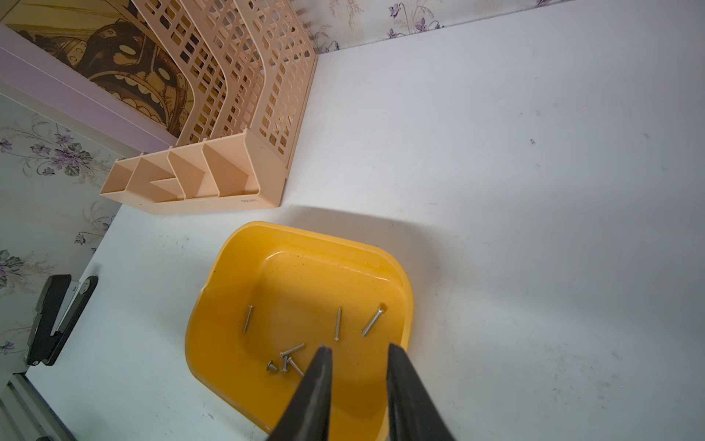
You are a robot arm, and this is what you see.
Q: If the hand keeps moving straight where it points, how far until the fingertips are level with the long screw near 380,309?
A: 135 mm
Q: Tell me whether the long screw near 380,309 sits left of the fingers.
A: no
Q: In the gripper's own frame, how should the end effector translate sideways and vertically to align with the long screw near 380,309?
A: right by 28 mm, then down by 112 mm
